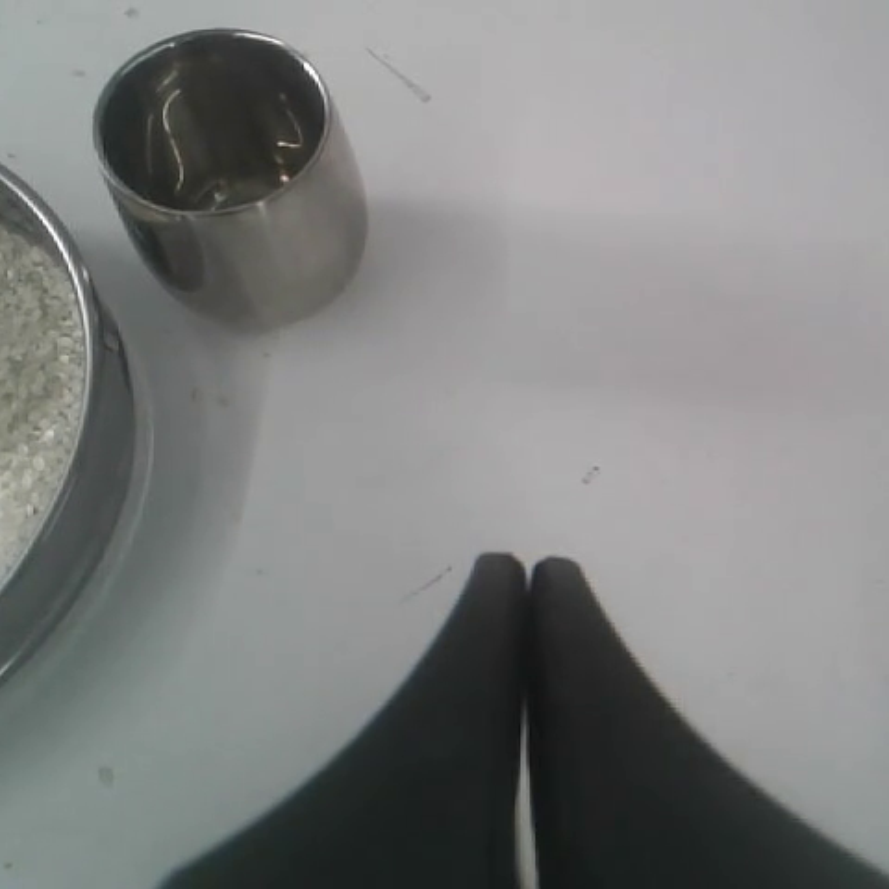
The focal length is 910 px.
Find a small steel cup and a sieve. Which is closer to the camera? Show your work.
Small steel cup: at (236, 167), depth ≈ 34.7 cm
Sieve: at (99, 465), depth ≈ 29.2 cm
Comparison: 29.2 < 34.7
Closer: sieve
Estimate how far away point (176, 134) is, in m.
0.320
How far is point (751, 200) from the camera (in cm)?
37.9
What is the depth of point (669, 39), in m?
0.418
